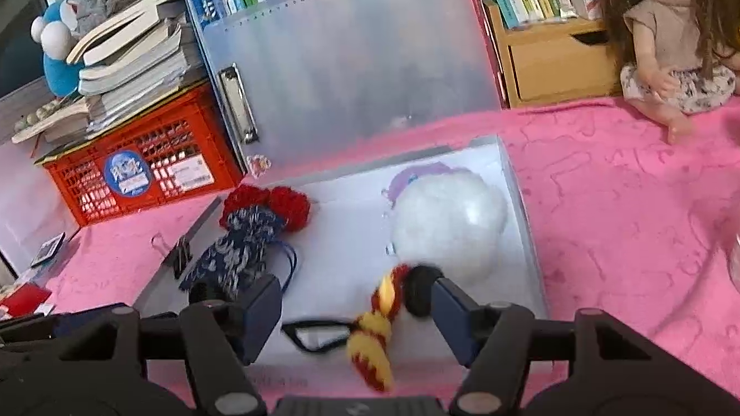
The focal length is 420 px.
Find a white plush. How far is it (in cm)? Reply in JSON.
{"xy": [449, 220], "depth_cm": 24.9}
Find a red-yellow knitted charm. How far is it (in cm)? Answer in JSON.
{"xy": [365, 346], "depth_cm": 17.4}
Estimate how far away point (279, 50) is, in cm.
46.7
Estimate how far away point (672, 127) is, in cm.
30.0
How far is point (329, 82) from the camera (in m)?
0.477
